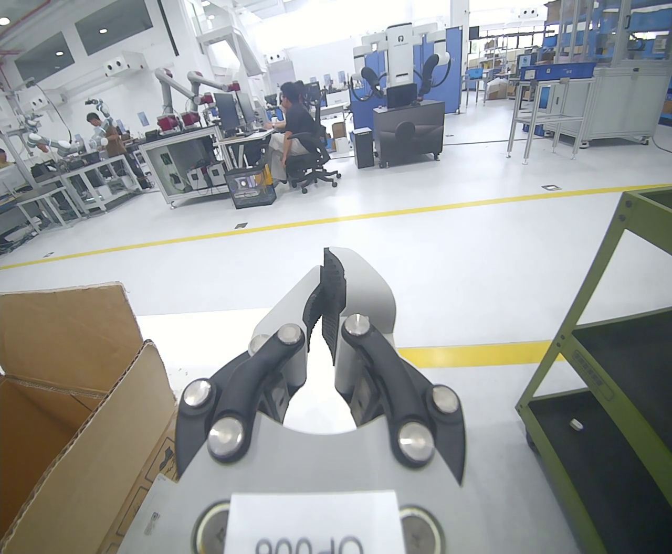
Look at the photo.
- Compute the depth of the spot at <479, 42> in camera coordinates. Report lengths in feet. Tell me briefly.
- The depth is 16.0 feet.
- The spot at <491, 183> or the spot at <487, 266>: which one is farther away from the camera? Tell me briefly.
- The spot at <491, 183> is deeper.
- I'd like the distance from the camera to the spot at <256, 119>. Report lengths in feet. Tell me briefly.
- Maybe 10.8 feet.
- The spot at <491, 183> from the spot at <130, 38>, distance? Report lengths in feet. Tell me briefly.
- Just about 22.3 feet.
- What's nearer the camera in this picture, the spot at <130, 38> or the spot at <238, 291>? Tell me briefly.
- The spot at <238, 291> is nearer.
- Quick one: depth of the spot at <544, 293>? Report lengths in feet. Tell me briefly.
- It's about 4.0 feet away.
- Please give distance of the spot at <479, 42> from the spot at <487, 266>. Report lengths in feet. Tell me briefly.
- That's roughly 20.9 feet.
